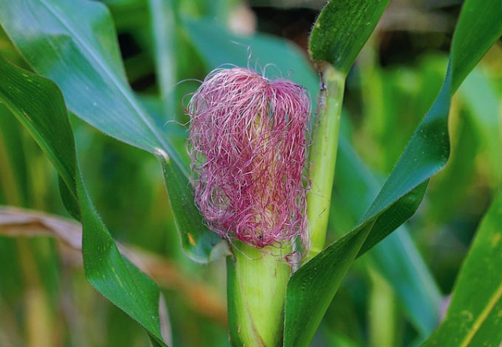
I'm about to grab the pink corn silk at pixel x=250, y=157. How wide is it?
1) 15 centimeters
2) 3 centimeters
3) 32 centimeters
4) 7 centimeters
Answer:
4)
How far apart are the stem sheath at pixel x=324, y=157 and the pink corn silk at pixel x=250, y=157 in real space, point to point?
1) 1 centimeter
2) 2 centimeters
3) 9 centimeters
4) 5 centimeters
Answer:
4)
what is distance of the pink corn silk at pixel x=250, y=157 to the camera
1) 48 centimeters
2) 14 centimeters
3) 27 centimeters
Answer:
1)
How long is the pink corn silk at pixel x=250, y=157, measured along its longest visible side?
1) 11 centimeters
2) 22 centimeters
Answer:
1)
